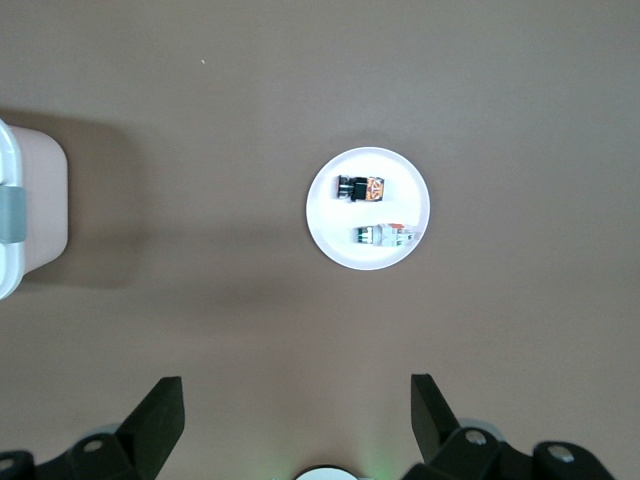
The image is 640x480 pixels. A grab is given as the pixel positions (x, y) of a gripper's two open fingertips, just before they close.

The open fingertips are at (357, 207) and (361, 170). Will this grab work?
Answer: Yes

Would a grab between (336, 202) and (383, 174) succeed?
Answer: Yes

